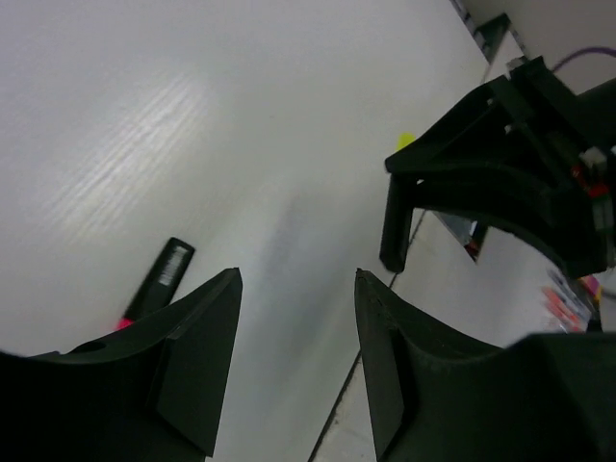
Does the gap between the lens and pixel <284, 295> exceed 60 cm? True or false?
False

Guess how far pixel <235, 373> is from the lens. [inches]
13.3 in

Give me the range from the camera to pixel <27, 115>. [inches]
10.5 in

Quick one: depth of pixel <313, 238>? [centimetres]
39.8 cm

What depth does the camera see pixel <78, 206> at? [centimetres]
28.0 cm

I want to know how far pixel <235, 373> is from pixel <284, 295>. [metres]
0.085 m

